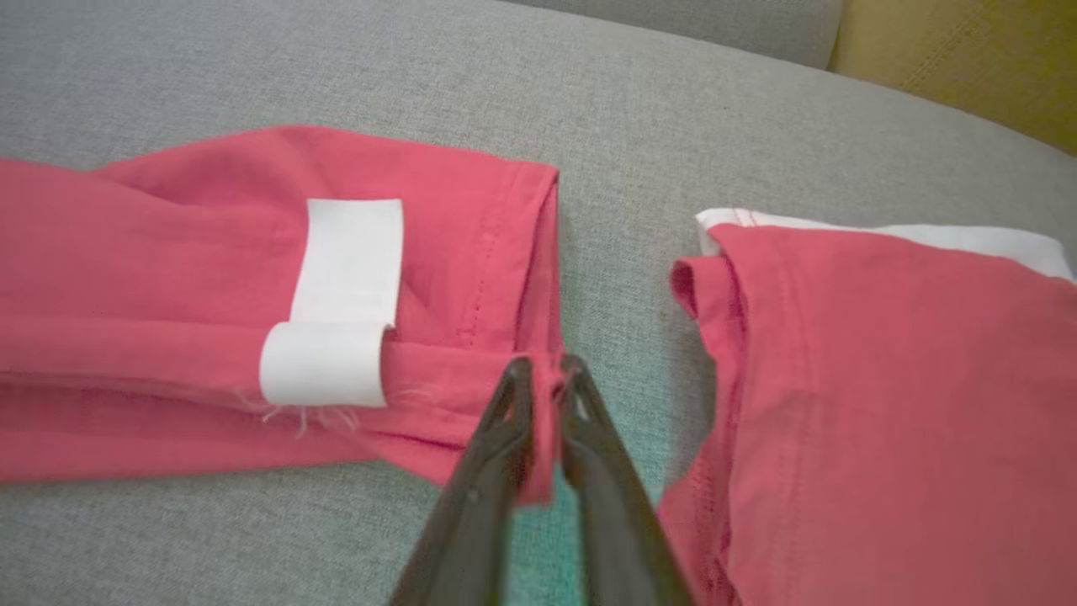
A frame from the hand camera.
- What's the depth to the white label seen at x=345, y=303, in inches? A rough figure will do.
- 4 inches from the camera.
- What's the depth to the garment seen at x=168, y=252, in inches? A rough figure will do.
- 5 inches from the camera.
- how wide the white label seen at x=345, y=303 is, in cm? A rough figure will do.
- About 3 centimetres, judging by the image.
